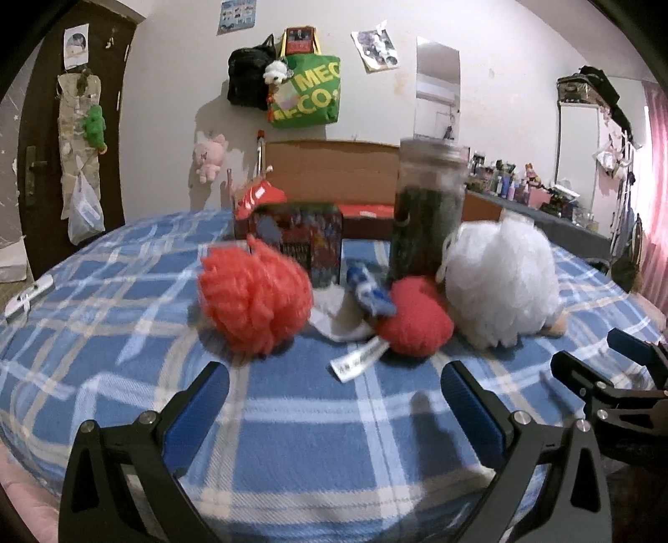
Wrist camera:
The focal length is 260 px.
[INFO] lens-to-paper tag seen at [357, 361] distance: 13.7 cm.
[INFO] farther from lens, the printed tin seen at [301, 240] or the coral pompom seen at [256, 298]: The printed tin.
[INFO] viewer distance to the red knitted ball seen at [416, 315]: 13.6 cm.
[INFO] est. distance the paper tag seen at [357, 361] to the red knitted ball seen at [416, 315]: 4.1 cm.
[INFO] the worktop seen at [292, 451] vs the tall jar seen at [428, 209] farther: The tall jar.
